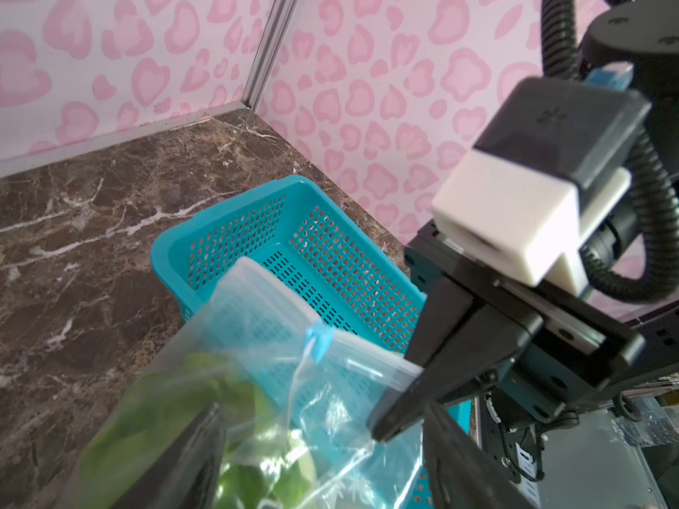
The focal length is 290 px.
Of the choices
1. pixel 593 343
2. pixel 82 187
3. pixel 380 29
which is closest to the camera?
pixel 593 343

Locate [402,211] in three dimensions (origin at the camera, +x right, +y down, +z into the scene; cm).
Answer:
(16.3, -10.4, 75.9)

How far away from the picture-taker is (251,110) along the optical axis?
0.66 metres

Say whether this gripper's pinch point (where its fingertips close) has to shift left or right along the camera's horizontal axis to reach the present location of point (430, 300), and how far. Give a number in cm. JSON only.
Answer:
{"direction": "right", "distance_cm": 5.3}

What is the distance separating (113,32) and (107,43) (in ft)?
0.05

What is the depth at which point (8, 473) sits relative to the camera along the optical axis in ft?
0.62

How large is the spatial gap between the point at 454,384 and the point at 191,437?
0.352 ft

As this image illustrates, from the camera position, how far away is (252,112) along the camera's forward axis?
2.140 feet

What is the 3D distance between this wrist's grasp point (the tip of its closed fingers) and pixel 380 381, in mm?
52

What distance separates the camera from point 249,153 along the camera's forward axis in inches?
22.13

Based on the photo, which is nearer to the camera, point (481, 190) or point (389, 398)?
point (481, 190)

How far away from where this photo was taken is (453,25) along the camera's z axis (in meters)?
0.54

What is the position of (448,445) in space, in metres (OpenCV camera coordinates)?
(0.028, 0.046, 0.076)

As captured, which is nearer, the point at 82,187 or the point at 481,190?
the point at 481,190

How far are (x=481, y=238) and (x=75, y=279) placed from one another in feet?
1.21

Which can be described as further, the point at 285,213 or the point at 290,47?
the point at 290,47

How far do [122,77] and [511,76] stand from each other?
2.163 ft

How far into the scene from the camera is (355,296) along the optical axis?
45.4 centimetres

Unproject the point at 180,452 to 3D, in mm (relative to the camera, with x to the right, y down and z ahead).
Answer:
(-40, 46, 68)

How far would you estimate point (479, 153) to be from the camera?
0.281 feet

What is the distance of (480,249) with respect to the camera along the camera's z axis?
92 millimetres

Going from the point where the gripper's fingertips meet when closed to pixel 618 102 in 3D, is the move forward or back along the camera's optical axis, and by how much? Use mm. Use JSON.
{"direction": "back", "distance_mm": 21}

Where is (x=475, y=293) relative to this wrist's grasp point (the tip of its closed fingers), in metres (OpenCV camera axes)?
(0.071, -0.033, 0.047)

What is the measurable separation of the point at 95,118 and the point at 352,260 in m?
0.41

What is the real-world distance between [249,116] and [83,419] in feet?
1.94

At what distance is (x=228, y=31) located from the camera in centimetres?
51.0

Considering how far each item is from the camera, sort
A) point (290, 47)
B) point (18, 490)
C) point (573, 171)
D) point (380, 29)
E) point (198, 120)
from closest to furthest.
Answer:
point (573, 171) < point (18, 490) < point (198, 120) < point (380, 29) < point (290, 47)
